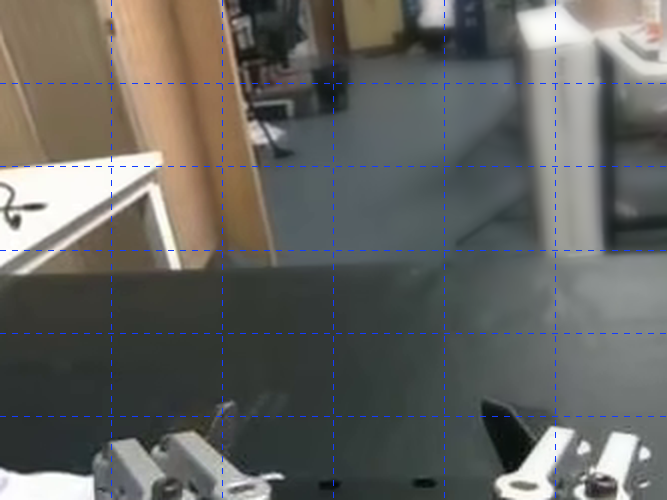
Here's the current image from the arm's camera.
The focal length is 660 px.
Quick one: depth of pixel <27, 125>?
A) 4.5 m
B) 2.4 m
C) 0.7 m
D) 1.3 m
B
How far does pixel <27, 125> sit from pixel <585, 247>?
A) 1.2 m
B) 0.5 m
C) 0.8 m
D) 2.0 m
D
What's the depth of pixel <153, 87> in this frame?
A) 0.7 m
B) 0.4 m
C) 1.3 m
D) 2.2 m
D
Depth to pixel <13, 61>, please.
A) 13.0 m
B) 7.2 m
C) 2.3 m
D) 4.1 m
C
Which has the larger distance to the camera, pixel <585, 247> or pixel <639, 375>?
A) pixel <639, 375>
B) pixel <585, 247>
B
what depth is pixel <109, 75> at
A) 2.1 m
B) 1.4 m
A
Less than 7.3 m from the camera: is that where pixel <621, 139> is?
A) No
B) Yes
B
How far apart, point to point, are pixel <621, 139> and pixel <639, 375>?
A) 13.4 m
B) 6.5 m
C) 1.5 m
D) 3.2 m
D
